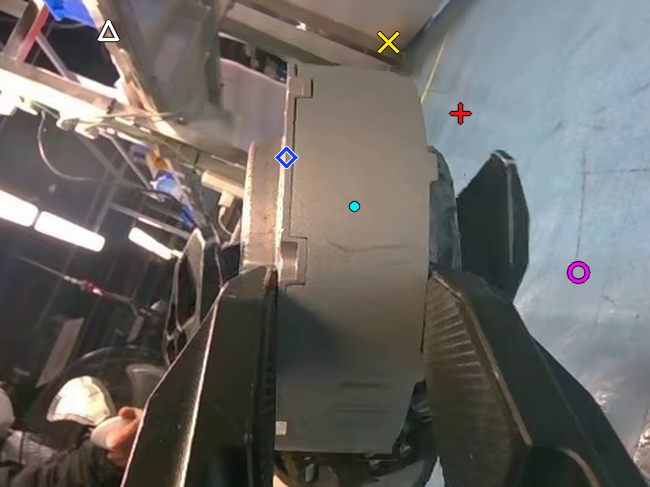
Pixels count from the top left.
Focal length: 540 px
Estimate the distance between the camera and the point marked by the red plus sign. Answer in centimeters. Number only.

54.6

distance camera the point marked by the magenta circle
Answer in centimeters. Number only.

25.2

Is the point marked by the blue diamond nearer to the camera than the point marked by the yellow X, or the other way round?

point marked by the blue diamond

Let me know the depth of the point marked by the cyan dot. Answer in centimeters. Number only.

9.6

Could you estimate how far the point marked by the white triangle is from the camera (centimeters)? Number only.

63.0

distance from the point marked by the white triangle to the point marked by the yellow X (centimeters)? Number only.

49.9

